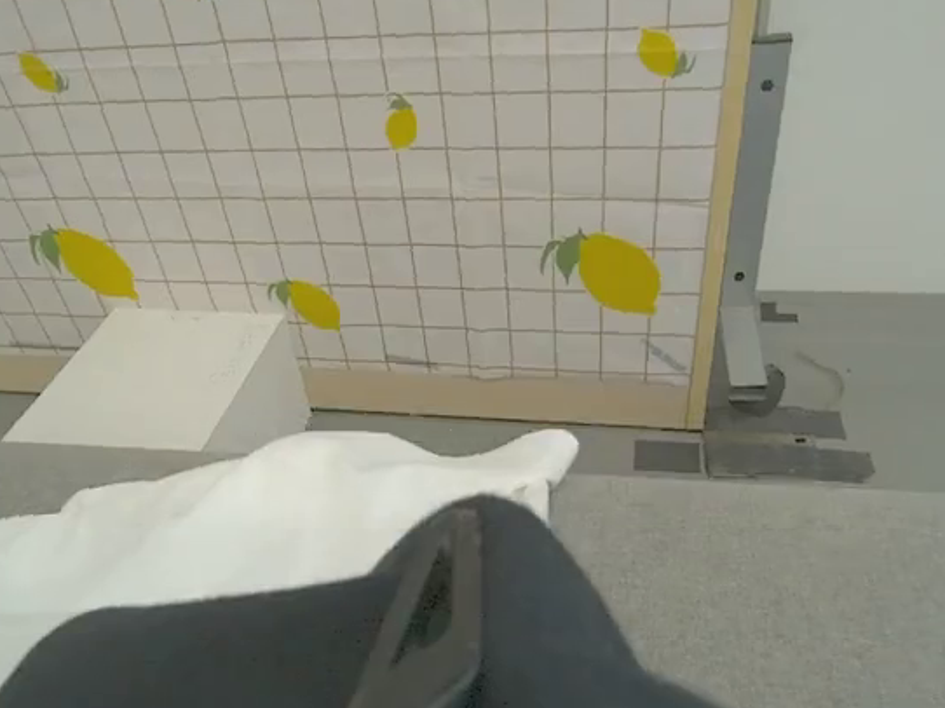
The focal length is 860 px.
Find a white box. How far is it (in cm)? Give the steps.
Location: (183, 382)
Endpoints: (55, 375), (303, 386)
Apparent size = sqrt((303 - 55)^2 + (386 - 375)^2) = 248 px
Real size ≈ 27.0 cm
Depth = focal length * real size / apparent size = 860 * 27.0 / 248 = 93.6 cm
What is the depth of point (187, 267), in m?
0.967
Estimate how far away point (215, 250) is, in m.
0.943
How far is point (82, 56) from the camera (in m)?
0.819
